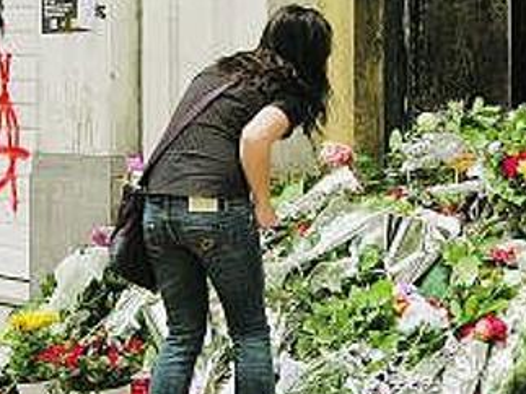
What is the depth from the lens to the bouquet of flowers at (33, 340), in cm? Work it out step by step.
Edges: (33, 307), (33, 382)
Physical size across the line of sight ≈ 32.3 cm
Size in pixels = 382 - 307 = 75 px
Focal length ≈ 1740 px
Depth = focal length · physical size / size in pixels = 1740 · 32.3 / 75 = 749.4 cm
